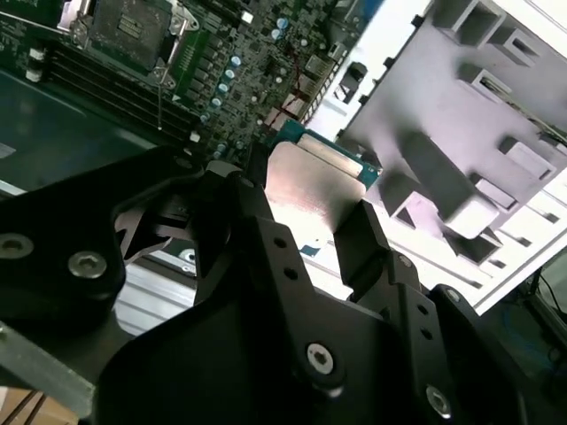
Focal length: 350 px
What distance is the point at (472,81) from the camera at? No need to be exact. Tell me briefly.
30 cm, roughly.

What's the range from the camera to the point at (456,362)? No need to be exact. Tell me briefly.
I'd say 10 cm.

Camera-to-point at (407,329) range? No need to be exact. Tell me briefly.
It's roughly 8 cm from the lens.

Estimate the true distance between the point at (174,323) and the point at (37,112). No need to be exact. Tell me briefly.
About 34 cm.

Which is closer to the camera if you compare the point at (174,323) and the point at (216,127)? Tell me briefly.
The point at (174,323) is the nearer one.

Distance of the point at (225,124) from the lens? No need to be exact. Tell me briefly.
Depth: 34 cm.

